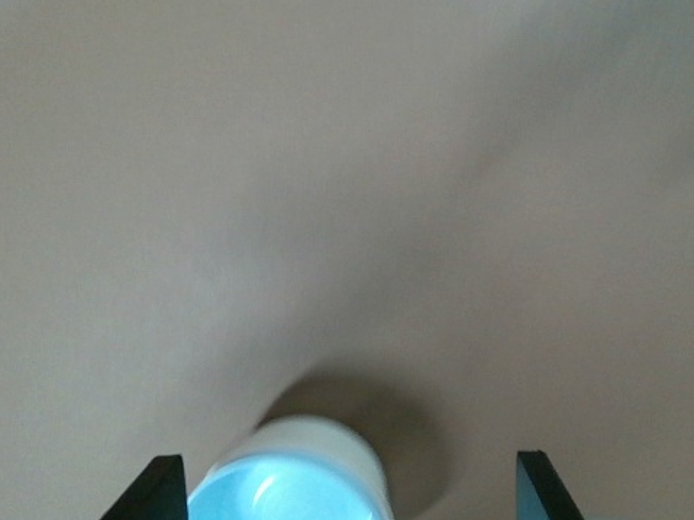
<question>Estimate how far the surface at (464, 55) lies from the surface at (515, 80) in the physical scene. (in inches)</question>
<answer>1.1 inches</answer>
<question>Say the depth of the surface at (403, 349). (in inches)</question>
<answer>12.8 inches</answer>
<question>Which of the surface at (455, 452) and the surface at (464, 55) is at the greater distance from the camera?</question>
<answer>The surface at (455, 452)</answer>
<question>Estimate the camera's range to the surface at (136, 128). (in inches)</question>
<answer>12.4 inches</answer>
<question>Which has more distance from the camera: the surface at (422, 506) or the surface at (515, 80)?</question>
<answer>The surface at (422, 506)</answer>
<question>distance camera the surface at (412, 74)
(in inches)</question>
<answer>10.9 inches</answer>
